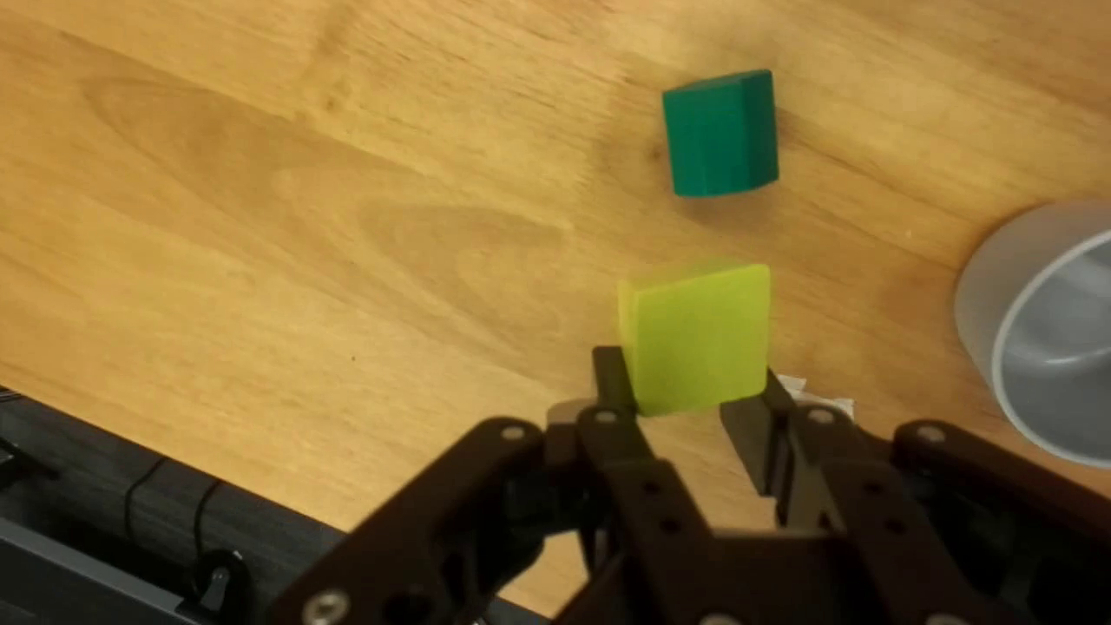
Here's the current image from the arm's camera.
[request] Pushing a blind up over this picture from the bottom, which disappears first: the green block near (723, 134) or the cup? Format: JSON
[reply] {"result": "the cup"}
[request] If a grayscale depth render shows close things white and distant things black, which would be whiter, the yellow block near (702, 338) or the green block near (723, 134)? Format: JSON
[reply] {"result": "the yellow block"}
[request] If a vertical crop line were drawn between the green block near (723, 134) and the cup, which side, left or right, should you keep to retain the cup? Format: JSON
[reply] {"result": "right"}
[request] Counting pixel columns from the left edge, does the cup sit in a lower-numbered column than the green block near (723, 134)? Format: JSON
[reply] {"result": "no"}
